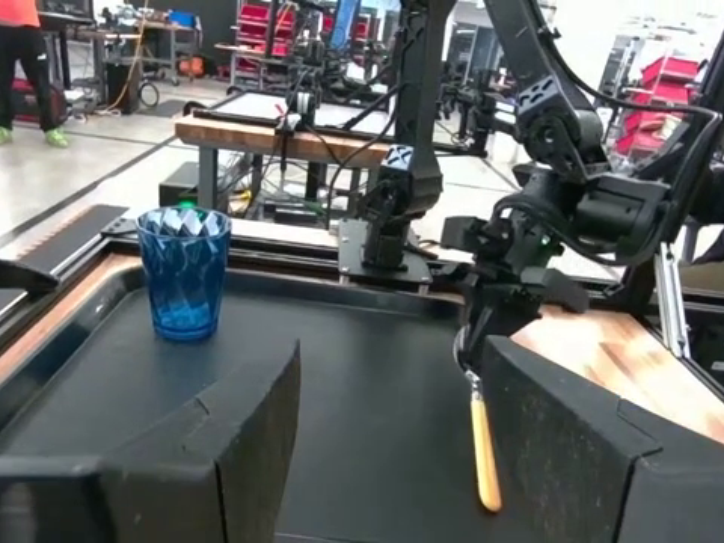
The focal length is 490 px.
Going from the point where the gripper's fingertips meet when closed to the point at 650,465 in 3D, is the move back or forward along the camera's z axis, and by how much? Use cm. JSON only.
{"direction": "back", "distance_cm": 5.2}

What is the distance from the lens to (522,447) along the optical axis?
86 mm

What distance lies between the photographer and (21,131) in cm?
406.5

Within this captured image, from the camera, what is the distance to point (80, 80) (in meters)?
4.879

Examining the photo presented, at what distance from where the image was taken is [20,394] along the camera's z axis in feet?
1.224

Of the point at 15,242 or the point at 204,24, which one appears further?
the point at 204,24

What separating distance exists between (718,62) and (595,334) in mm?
359

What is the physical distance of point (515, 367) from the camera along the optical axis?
89 millimetres

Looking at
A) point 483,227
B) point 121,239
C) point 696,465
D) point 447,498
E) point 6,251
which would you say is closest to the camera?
point 696,465

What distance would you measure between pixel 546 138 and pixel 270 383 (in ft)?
1.488

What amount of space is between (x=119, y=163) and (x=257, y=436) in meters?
4.144

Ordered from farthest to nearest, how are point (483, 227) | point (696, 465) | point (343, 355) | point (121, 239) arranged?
point (121, 239)
point (343, 355)
point (483, 227)
point (696, 465)

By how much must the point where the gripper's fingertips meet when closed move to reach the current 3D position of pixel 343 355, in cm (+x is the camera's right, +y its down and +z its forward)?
(-2.8, 6.8, 40.7)

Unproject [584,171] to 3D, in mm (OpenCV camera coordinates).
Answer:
(204, -92, 451)

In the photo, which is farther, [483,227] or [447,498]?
[483,227]

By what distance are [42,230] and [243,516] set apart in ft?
9.739

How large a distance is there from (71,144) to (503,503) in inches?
178.34

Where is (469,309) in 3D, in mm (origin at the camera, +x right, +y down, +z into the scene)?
(109, 39, 498)

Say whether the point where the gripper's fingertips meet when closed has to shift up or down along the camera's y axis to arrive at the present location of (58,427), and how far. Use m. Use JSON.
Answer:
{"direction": "down", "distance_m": 0.099}

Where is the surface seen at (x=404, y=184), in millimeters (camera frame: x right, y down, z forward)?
(53, -107, 604)

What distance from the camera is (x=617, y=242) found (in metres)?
0.447

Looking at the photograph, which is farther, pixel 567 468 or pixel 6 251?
pixel 6 251

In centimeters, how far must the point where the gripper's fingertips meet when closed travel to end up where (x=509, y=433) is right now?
2.8

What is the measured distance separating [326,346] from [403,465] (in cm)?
17.3

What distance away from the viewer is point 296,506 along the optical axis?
0.339 m

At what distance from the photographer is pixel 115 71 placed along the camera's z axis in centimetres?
488.4

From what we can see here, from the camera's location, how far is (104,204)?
2.941 meters
